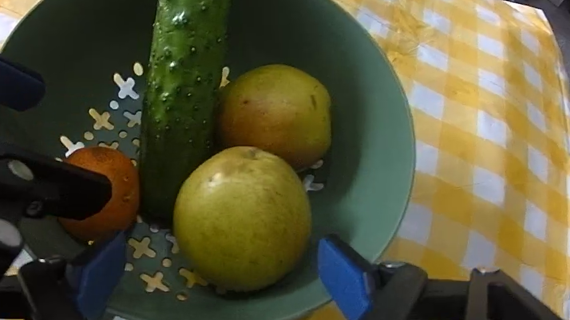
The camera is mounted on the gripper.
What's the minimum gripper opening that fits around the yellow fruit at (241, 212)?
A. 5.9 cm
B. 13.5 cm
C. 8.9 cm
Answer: A
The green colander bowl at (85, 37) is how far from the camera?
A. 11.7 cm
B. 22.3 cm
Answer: B
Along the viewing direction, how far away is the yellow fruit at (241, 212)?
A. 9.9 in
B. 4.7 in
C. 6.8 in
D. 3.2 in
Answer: C
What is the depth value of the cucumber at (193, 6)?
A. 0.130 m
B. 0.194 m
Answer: B
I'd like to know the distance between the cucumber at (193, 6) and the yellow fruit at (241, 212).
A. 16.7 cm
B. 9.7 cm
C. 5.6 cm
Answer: B
